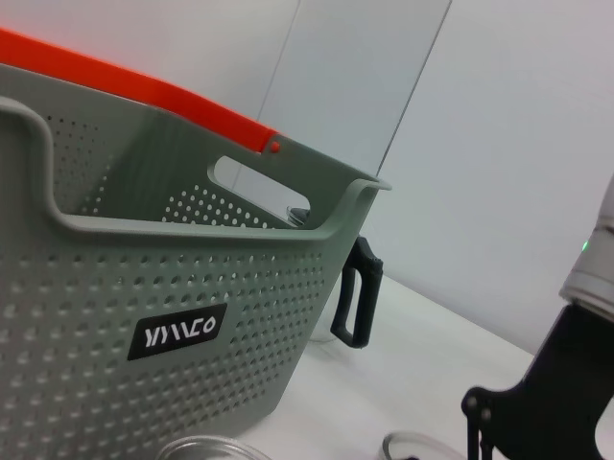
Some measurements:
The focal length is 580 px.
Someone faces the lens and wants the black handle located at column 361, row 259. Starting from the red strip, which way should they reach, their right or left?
left
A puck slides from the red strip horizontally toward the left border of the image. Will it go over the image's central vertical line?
no
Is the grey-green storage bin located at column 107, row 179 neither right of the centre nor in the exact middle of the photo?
yes
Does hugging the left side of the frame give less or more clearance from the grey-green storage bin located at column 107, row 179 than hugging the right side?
less
